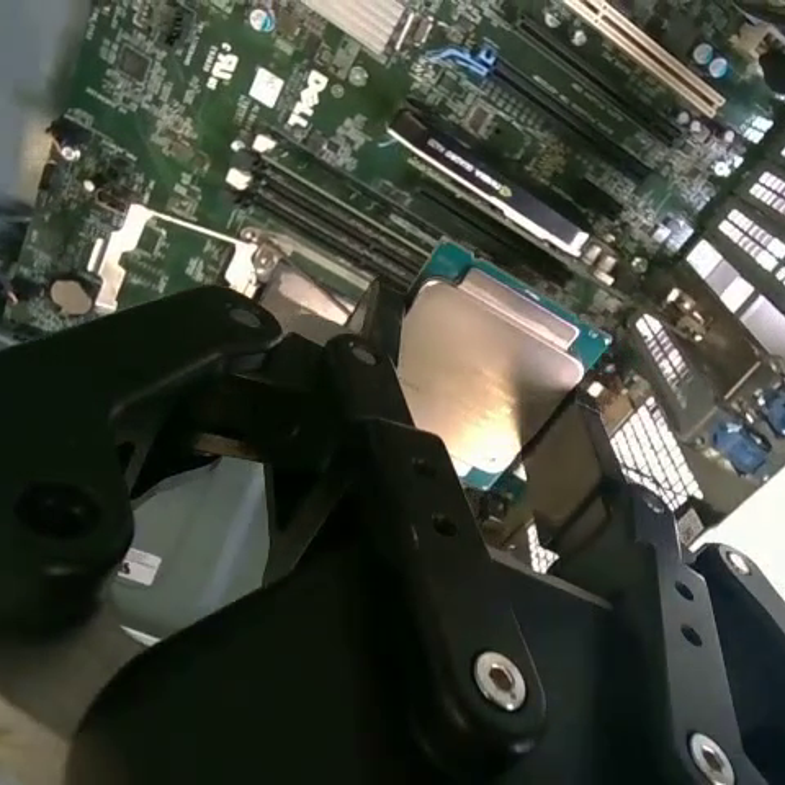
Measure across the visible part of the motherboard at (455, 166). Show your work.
True size ≈ 33.4 cm
Opposite edges: (46, 166), (738, 166)
Apparent size = 738 - 46 = 692 px
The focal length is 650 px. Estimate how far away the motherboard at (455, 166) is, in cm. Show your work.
Distance from the camera = focal length * true size / apparent size = 650 * 33.4 / 692 = 31.4 cm
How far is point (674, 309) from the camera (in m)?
0.301
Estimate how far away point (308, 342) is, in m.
0.119
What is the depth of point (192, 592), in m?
0.298
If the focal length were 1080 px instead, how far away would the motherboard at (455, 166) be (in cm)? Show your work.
Distance from the camera = focal length * true size / apparent size = 1080 * 33.4 / 692 = 52.1 cm
